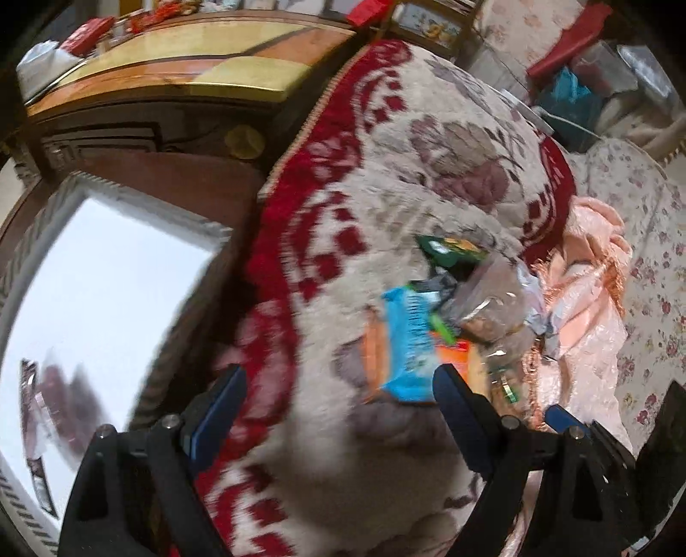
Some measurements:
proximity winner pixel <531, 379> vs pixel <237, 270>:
Pixel <237, 270>.
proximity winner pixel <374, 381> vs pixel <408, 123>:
Pixel <374, 381>.
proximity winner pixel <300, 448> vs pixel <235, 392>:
Pixel <235, 392>.
